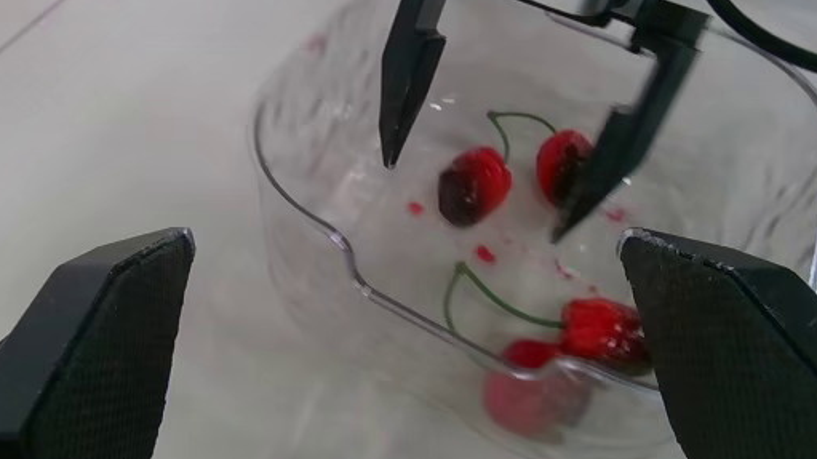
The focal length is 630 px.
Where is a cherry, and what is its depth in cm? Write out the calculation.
Location: (475, 184)
Edge pixels: (442, 212), (502, 160)
Span in the image = √((502 − 442)² + (212 − 160)²) = 79 px
Actual span ≈ 3.0 cm
Depth = focal length × actual span ÷ span in the image = 630 × 3.0 ÷ 79 = 23.9 cm
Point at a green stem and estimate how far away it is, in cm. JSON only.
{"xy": [462, 272], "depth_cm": 23.5}
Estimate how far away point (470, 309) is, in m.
0.225
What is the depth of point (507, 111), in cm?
28.7
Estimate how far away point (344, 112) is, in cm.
27.7
